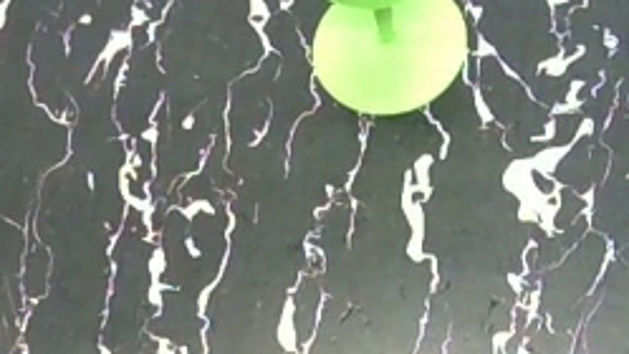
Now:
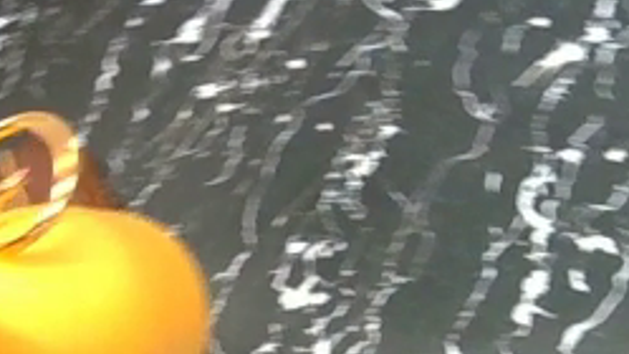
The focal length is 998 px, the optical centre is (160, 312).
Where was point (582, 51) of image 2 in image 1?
[129, 37]
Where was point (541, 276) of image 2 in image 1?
[159, 254]
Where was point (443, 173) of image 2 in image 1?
[43, 186]
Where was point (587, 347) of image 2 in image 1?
[217, 306]
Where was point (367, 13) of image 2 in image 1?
out of view
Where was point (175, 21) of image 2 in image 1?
out of view
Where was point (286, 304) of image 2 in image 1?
out of view
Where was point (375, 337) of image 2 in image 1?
out of view
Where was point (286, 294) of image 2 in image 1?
out of view
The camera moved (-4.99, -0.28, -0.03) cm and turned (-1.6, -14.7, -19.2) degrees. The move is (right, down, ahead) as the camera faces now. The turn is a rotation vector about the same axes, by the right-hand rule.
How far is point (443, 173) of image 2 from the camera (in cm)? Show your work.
Same point in image 1: (43, 186)
Lens distortion: small
Without the rotation = (43, 186) rotated by (1.6, 14.7, 19.2) degrees = (349, 168)
Shift in x = 349 - 443 = -94 px
Pixels from centre = 349 - 160 = 189 px
Depth = (focal length · move right - pixels from centre · move ahead) / shift = (998 · (-4.99) - 189 · (-0.03)) / (-94) = (-4980.02 - (-5.67)) / (-94) = -4974.35 / (-94) = 52.9 cm
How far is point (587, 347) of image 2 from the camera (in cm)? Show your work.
Same point in image 1: (217, 306)
Lens distortion: small
Without the rotation = (217, 306) rotated by (1.6, 14.7, 19.2) degrees = (482, 342)
Shift in x = 482 - 587 = -105 px
Pixels from centre = 482 - 160 = 322 px
Depth = (focal length · move right - pixels from centre · move ahead) / shift = (998 · (-4.99) - 322 · (-0.03)) / (-105) = (-4980.02 - (-9.66)) / (-105) = -4970.36 / (-105) = 47.3 cm
